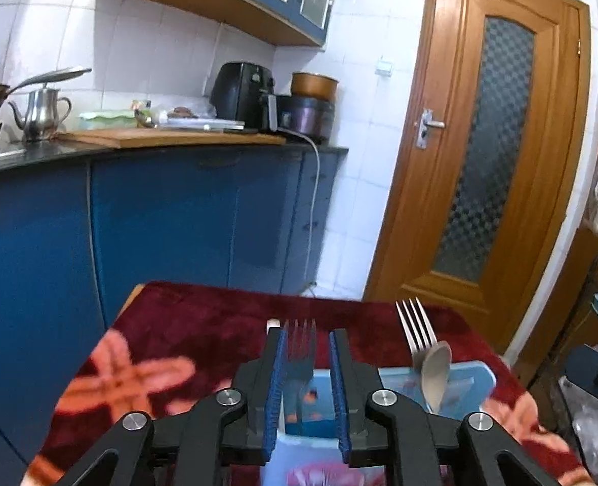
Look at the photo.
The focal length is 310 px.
the light blue utensil holder at (311, 476) compared to point (424, 88), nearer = The light blue utensil holder at (311, 476)
farther one between point (403, 433) and the wooden door at (484, 152) = The wooden door at (484, 152)
farthest of the spoon at (436, 374) and point (54, 131) = Point (54, 131)
the dark red patterned cloth at (196, 329) z distance from camera = 372 mm
distance from camera to point (399, 423) = 63 mm
closer to viewer point (375, 31) vs point (212, 226) = Point (212, 226)
depth at point (70, 403) = 212 mm
